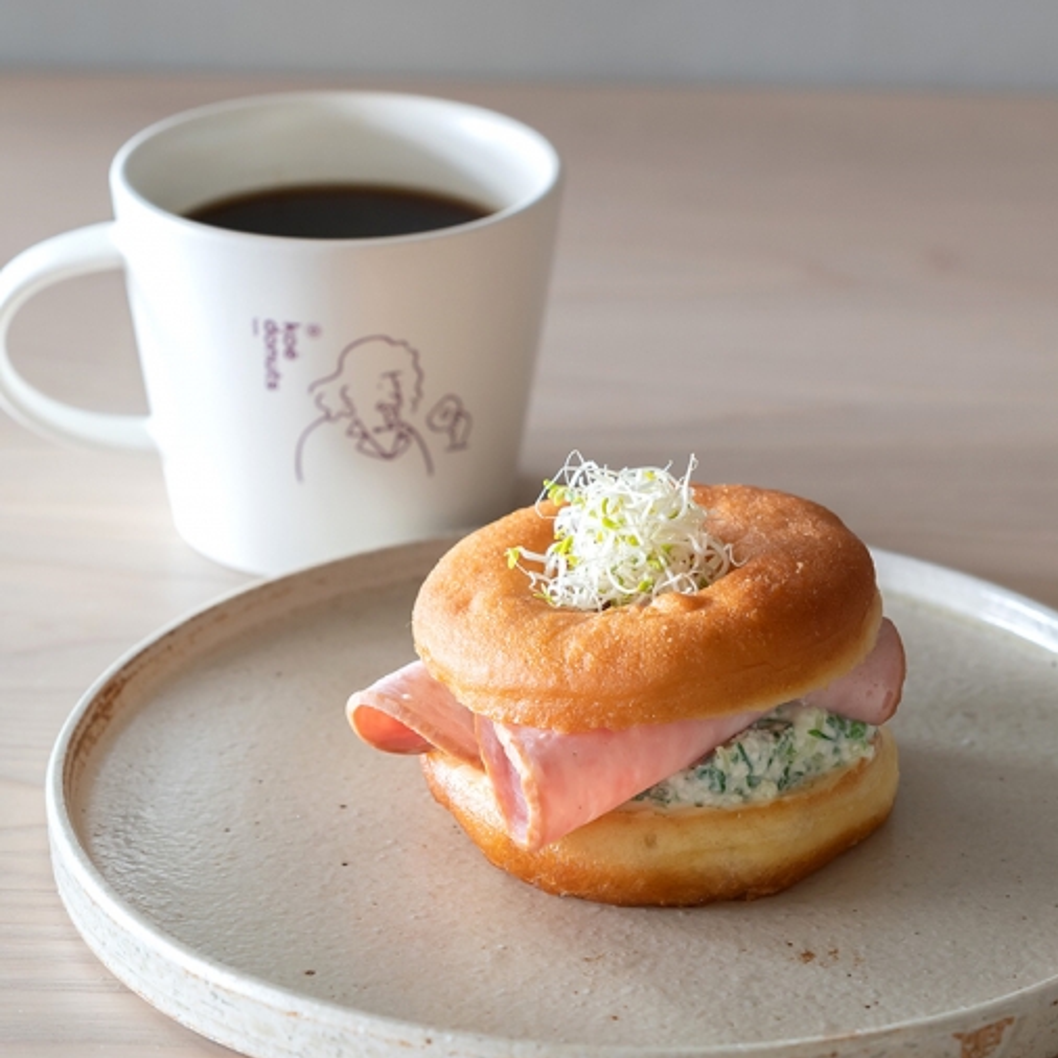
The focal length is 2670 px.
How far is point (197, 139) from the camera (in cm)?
62.6
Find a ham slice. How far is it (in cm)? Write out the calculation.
Pixel: (590, 760)
Opposite edges: (369, 743), (891, 714)
Size in pixels = sqrt((891 - 369)^2 + (743 - 714)^2) = 523 px
True size: about 9.5 cm
Distance = focal length * true size / size in pixels = 2670 * 9.5 / 523 = 48.5 cm
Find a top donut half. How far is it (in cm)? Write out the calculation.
Pixel: (663, 636)
Opposite edges: (417, 649), (877, 599)
Size in pixels = sqrt((877 - 417)^2 + (649 - 599)^2) = 463 px
True size: about 8.4 cm
Distance = focal length * true size / size in pixels = 2670 * 8.4 / 463 = 48.4 cm
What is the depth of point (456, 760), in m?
0.505
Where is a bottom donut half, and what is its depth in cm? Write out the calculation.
Pixel: (682, 837)
Opposite edges: (477, 845), (883, 820)
Size in pixels = sqrt((883 - 477)^2 + (845 - 820)^2) = 407 px
True size: about 7.5 cm
Distance = focal length * true size / size in pixels = 2670 * 7.5 / 407 = 49.2 cm
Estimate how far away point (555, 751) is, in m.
0.481
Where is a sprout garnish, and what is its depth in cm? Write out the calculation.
Pixel: (622, 538)
Opposite edges: (507, 553), (730, 548)
Size in pixels = sqrt((730 - 507)^2 + (553 - 548)^2) = 223 px
True size: about 4.2 cm
Distance = focal length * true size / size in pixels = 2670 * 4.2 / 223 = 50.3 cm
